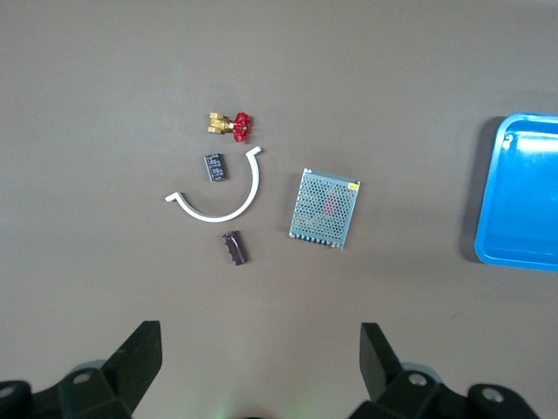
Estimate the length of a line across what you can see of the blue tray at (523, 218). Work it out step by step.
Actual size ~ 26.4 cm
Opposite edges: (516, 113), (516, 266)
Size in pixels = 266 - 113 = 153 px
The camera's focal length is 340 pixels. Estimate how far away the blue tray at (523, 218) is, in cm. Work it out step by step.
Distance from the camera = focal length * actual size / size in pixels = 340 * 26.4 / 153 = 58.7 cm
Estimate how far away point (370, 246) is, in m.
0.638
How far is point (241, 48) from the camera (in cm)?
59.5
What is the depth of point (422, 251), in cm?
63.4
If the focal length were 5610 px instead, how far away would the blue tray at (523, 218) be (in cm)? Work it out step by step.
Distance from the camera = focal length * actual size / size in pixels = 5610 * 26.4 / 153 = 968.0 cm
